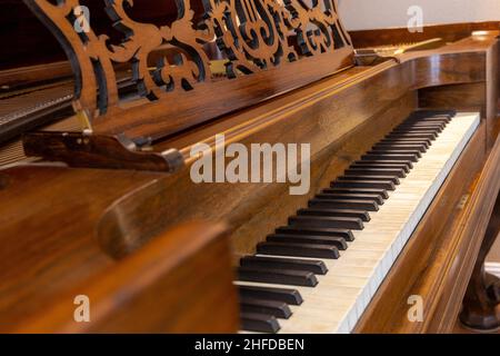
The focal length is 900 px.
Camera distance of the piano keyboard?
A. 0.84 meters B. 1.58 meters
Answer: B
